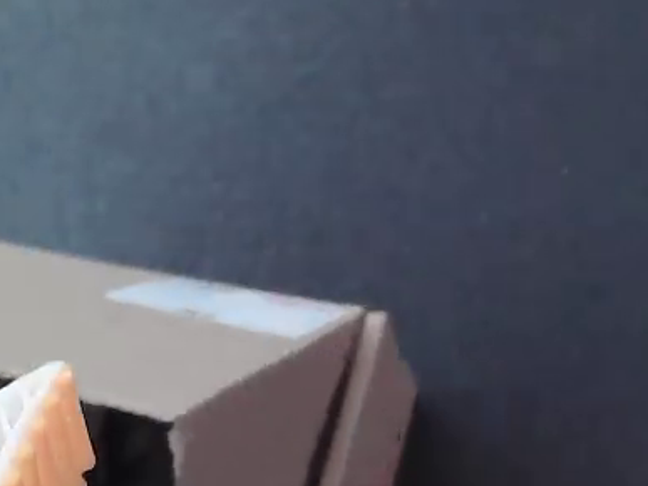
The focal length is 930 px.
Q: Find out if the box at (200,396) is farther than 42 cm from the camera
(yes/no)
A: No.
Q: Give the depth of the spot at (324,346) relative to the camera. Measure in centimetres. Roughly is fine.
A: Its depth is about 27 cm.
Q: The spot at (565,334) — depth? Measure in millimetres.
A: Maybe 370 mm.
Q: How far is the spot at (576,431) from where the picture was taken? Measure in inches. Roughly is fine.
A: Close to 14 in.
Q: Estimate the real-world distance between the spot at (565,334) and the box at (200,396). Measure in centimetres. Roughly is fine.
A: Straight line: 21 cm.
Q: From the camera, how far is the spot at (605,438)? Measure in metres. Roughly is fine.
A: Roughly 0.35 m.
